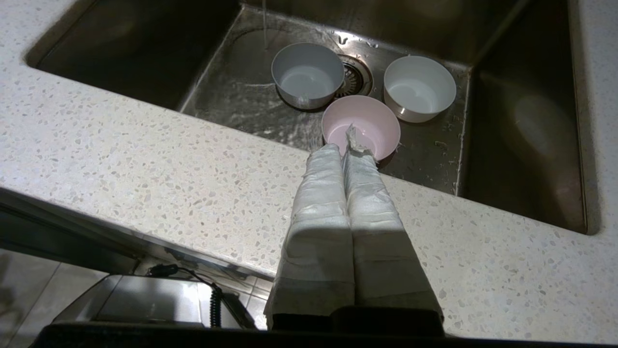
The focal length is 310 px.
[request] I want the one farther from the camera, point (x=502, y=304) or the pale blue-grey bowl located at (x=308, y=74). Reply in plain English.
[reply] Of the pair point (x=502, y=304) and the pale blue-grey bowl located at (x=308, y=74), the one farther out is the pale blue-grey bowl located at (x=308, y=74).
[request] From where this photo was taken, how far away is the drain strainer located at (x=355, y=79)? Reply in plain English.
[reply] The range from the camera to the drain strainer located at (x=355, y=79) is 0.581 m.
[request] What's the distance to the whitish-mint bowl located at (x=419, y=87) from the camera position? Reply in plain English.
[reply] Looking through the camera, the whitish-mint bowl located at (x=419, y=87) is about 0.568 m away.
[request] How far does point (x=428, y=211) lie from the point of view of this shot? Reply in plain English.
[reply] The estimated depth of point (x=428, y=211) from the camera is 0.225 m.
[request] What depth does the camera see point (x=393, y=79) at? Reply in plain English.
[reply] The distance between the lens and point (x=393, y=79) is 0.570 m.
[request] Which would the camera see as farther away: point (x=592, y=86) or point (x=467, y=224)? Reply in plain English.
[reply] In this photo, of point (x=592, y=86) and point (x=467, y=224), the more distant one is point (x=592, y=86).
[request] What is the distance between the camera and point (x=186, y=52)? Reply in plain English.
[reply] The camera's distance to point (x=186, y=52) comes out to 0.513 m.
